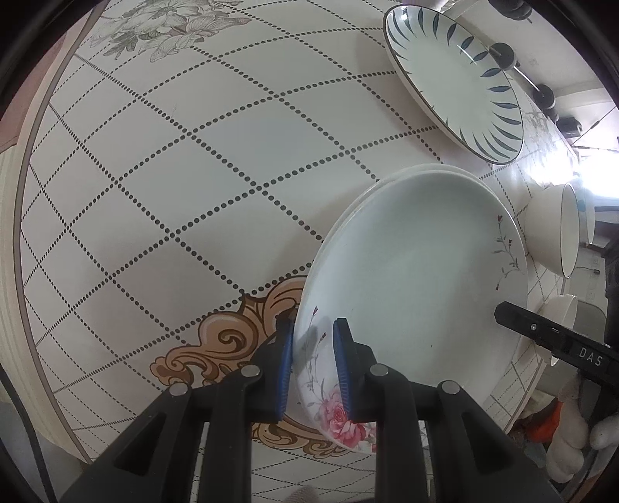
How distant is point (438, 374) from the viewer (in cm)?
16.0

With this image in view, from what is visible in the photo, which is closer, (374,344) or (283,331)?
(283,331)

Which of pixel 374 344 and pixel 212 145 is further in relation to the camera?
pixel 374 344

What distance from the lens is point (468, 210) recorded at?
13.6 cm

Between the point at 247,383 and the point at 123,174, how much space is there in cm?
14.9

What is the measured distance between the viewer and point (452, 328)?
161 mm

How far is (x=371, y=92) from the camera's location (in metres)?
0.136

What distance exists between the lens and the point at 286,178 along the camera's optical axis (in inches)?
5.35

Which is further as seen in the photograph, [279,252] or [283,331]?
[279,252]

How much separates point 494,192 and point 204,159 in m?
0.246

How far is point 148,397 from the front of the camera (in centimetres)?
13.7

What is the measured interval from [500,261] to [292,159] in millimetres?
176

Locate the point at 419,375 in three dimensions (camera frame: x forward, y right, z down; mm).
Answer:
(160, 87, 90)

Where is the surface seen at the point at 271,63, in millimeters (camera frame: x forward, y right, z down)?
(120, -27, -139)

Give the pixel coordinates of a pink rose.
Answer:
[341, 418]

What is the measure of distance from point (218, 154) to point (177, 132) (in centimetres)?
3.5

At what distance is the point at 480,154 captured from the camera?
5.84 inches

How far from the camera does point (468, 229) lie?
0.471 feet

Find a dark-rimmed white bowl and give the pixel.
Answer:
(558, 232)

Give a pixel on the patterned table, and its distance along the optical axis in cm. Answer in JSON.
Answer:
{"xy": [193, 174], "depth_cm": 12.4}
